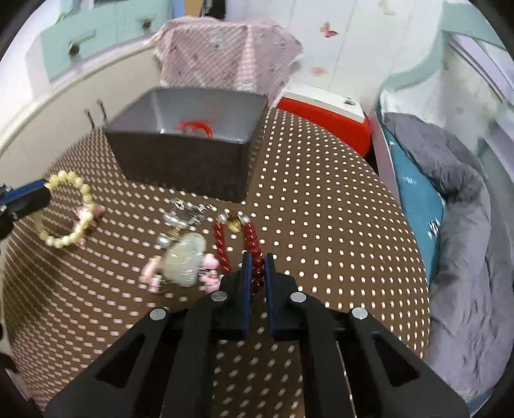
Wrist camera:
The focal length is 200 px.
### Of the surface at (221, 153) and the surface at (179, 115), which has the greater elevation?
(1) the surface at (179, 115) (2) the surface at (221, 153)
(2) the surface at (221, 153)

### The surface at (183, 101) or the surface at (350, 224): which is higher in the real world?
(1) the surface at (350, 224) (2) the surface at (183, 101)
(2) the surface at (183, 101)

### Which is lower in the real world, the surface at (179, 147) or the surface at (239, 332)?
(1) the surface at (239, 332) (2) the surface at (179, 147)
(2) the surface at (179, 147)

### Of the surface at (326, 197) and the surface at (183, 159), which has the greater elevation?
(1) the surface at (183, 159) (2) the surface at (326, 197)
(1) the surface at (183, 159)

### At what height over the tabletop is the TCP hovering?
1.7 cm.

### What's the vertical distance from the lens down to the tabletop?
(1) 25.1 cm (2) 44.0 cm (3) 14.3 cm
(3) 14.3 cm

